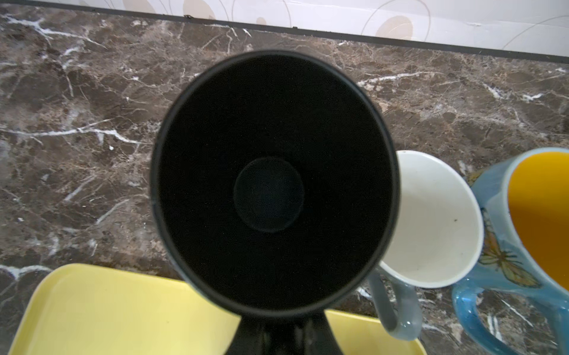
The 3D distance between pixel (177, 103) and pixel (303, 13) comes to 35.0 centimetres.
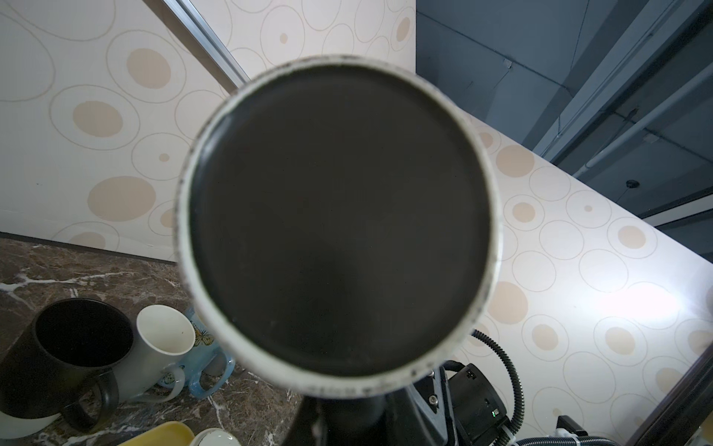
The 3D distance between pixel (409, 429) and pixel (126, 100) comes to 57.7 centimetres.
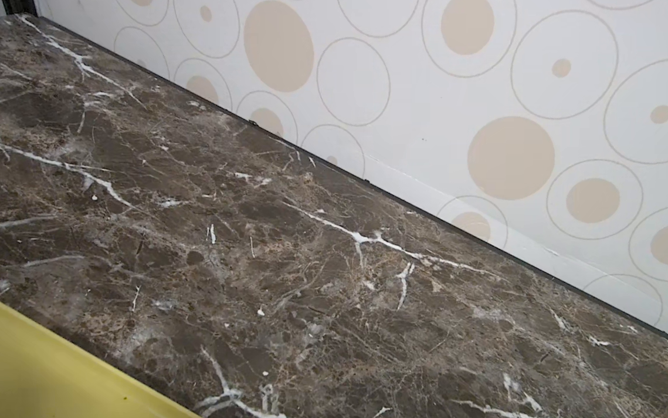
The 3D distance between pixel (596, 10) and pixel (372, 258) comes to 32.5 centimetres.
